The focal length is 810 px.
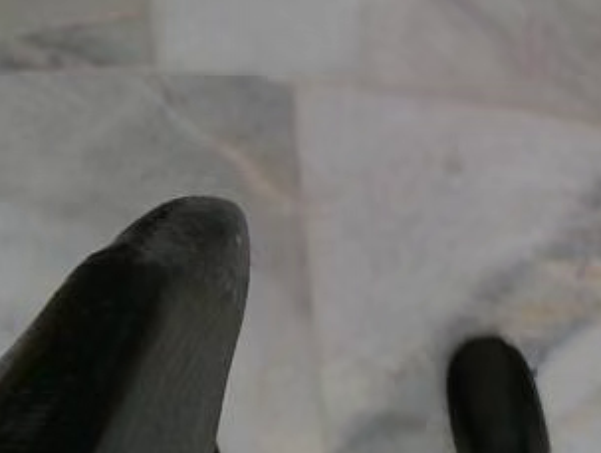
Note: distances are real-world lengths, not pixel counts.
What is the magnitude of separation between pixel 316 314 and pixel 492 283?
15.2 cm

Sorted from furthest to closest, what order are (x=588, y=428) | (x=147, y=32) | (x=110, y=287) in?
(x=147, y=32) → (x=588, y=428) → (x=110, y=287)

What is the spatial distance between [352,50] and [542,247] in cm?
23.7

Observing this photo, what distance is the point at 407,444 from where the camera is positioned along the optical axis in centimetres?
67.4

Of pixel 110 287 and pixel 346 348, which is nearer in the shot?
pixel 110 287

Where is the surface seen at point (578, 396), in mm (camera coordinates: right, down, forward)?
(224, 138, 644)

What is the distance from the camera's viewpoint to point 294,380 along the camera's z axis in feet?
2.29

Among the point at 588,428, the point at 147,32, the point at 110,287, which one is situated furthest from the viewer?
the point at 147,32

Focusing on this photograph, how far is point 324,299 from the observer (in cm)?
69.4

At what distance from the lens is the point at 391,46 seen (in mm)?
693

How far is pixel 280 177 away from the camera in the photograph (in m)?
0.71

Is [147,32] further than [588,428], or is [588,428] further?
[147,32]

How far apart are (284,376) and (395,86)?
0.872 feet

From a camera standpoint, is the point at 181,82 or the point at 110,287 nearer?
the point at 110,287

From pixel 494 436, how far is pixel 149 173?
0.38 m

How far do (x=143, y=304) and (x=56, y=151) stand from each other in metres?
0.74

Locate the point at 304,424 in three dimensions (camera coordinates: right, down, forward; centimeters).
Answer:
(0.3, 16.4, 69.4)

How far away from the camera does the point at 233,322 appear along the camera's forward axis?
0.10 meters

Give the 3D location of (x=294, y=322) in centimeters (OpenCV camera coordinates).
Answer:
(-0.6, 8.1, 69.9)

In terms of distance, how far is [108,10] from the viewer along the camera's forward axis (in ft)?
2.55

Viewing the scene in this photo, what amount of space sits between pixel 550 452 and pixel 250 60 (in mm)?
420

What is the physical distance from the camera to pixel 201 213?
9.2 cm

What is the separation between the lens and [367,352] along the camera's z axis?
684 millimetres
